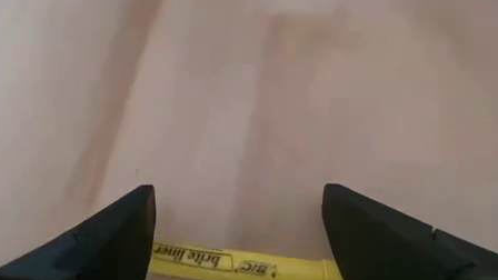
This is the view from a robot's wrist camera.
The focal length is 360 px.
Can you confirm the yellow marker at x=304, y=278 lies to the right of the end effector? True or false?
True.

